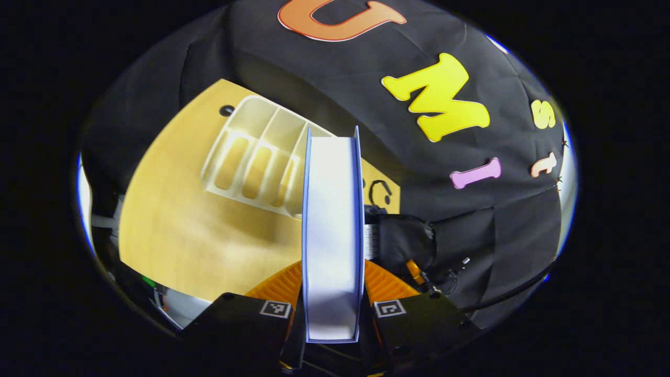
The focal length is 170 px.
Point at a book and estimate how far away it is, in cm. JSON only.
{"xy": [332, 230], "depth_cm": 11.6}
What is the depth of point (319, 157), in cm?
13.6
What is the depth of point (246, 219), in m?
0.40
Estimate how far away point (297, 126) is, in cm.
37.7
